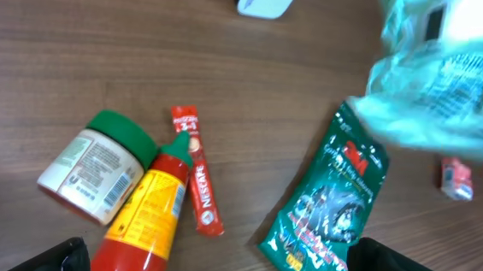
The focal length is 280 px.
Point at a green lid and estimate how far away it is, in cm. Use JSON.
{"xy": [108, 122], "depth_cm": 23.3}
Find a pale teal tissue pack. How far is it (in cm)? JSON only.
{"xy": [426, 107], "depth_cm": 9.8}
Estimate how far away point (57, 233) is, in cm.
24.8
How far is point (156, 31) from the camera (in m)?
0.350
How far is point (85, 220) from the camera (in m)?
0.261
